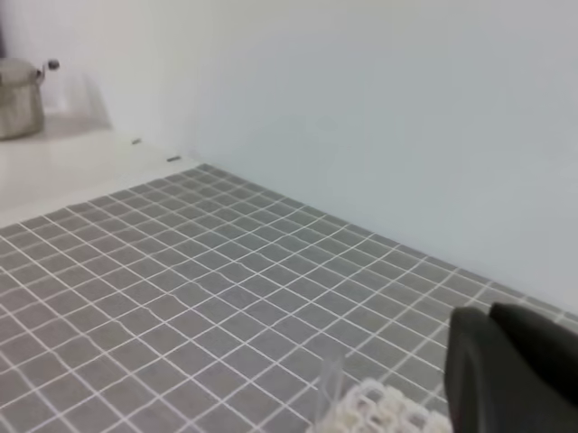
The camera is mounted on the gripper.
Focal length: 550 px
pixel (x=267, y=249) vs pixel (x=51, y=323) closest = Pixel (x=51, y=323).
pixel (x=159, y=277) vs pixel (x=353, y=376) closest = Pixel (x=353, y=376).
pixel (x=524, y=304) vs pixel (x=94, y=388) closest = Pixel (x=94, y=388).
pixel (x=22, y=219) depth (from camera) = 86.1 cm.
